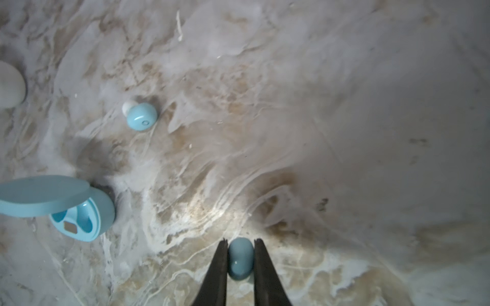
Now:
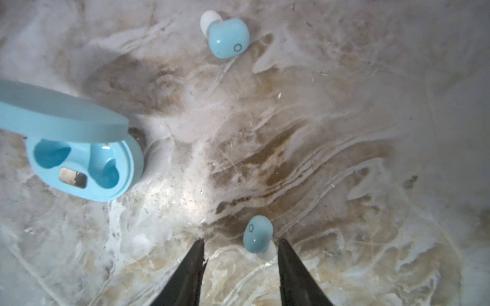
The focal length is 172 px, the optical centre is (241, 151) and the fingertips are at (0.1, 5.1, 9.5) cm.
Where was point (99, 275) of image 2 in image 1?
[105, 292]
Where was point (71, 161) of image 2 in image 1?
[67, 217]
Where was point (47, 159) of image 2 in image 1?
[57, 216]
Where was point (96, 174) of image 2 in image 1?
[82, 223]
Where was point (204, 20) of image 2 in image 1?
[124, 109]
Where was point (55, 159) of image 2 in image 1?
[60, 216]
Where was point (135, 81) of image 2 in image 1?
[101, 154]
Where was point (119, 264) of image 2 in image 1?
[115, 284]
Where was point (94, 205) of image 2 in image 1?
[94, 241]
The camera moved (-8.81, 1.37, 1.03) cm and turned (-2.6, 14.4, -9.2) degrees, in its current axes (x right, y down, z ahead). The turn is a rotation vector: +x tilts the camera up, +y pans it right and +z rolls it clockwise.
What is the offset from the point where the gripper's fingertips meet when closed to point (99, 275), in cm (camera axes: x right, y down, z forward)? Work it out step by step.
Same point in image 1: (105, 292)
Lens distortion: small
Without the rotation = (105, 292) rotated by (2.6, -14.4, 9.2) degrees = (-6, 287)
Disparity in x = -6 - 99 = -105 px
Pixels from centre = -6 - 241 = -247 px
Depth = (focal length * move right - pixels from centre * move ahead) / disparity = (172 * (-8.81) - (-247) * 1.03) / (-105) = (-1515.32 - (-254.41)) / (-105) = -1260.91 / (-105) = 12.0 cm
Right of the camera: about -10.0 cm
Down from the camera: about 8.0 cm
From the fingertips = (right, down, depth) - fingertips = (-10.0, 8.0, 12.0) - (0.1, 5.1, 9.5) = (-10.1, 2.9, 2.5) cm
If I closed now, would that point be between the fingertips? no
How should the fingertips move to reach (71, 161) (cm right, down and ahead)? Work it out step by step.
Same point in image 1: (67, 217)
Lens distortion: small
Without the rotation = (67, 217) rotated by (2.6, -14.4, 9.2) degrees = (-62, 189)
Disparity in x = -62 - 71 = -133 px
Pixels from centre = -62 - 241 = -303 px
Depth = (focal length * move right - pixels from centre * move ahead) / disparity = (172 * (-8.81) - (-303) * 1.03) / (-133) = (-1515.32 - (-312.09)) / (-133) = -1203.23 / (-133) = 9.0 cm
Right of the camera = (x - centre x) * depth / focal length = (71 - 241) * 9.0 / 172 = -8.9 cm
Down from the camera = (y - centre y) * depth / focal length = (161 - 151) * 9.0 / 172 = 0.5 cm
From the fingertips = (right, down, depth) - fingertips = (-8.9, 0.5, 9.0) - (0.1, 5.1, 9.5) = (-9.0, -4.6, -0.5) cm
If I closed now, would that point be between the fingertips? no
